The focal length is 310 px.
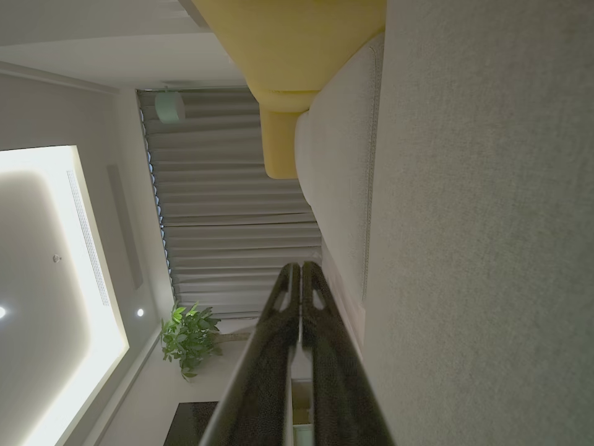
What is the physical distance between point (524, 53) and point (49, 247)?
303.4 centimetres

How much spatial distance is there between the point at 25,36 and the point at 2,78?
0.789 meters

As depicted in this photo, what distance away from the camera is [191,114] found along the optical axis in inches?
141.59

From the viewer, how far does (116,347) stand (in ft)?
10.250

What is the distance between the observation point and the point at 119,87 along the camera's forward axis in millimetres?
3241

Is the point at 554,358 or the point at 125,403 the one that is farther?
the point at 125,403

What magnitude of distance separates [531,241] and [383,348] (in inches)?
9.49

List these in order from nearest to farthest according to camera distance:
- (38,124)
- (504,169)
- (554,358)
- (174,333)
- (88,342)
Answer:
(554,358)
(504,169)
(38,124)
(88,342)
(174,333)

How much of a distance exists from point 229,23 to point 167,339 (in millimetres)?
3544

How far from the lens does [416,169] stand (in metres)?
0.249

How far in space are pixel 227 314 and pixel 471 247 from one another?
442.0 cm

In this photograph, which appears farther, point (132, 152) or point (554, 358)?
point (132, 152)

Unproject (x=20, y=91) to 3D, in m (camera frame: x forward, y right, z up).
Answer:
(2.234, -2.027, 0.966)

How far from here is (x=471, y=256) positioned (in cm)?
17.9

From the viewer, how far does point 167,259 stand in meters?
4.026

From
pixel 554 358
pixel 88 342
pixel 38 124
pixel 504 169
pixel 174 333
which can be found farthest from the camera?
pixel 174 333

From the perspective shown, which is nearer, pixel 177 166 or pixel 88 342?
pixel 88 342

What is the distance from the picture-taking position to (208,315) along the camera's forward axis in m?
3.505

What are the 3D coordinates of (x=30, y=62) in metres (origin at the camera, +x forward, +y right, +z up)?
(2.030, -1.763, 1.062)

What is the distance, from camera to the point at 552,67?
0.126 meters

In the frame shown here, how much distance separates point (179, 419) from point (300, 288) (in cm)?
331.1

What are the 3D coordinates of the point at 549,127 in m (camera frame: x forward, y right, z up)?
(0.129, 0.106, 0.040)

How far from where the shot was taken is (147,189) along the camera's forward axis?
3.754 metres
